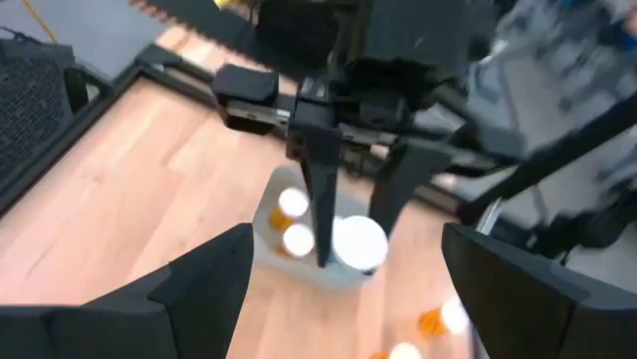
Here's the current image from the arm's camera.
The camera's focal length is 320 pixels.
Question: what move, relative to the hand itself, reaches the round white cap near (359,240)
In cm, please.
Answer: 0.8 right, 2.4 down, 4.0 forward

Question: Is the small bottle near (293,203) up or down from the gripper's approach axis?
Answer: down

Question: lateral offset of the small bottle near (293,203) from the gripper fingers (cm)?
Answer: 5.3 left

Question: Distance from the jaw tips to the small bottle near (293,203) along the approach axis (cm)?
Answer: 35.0

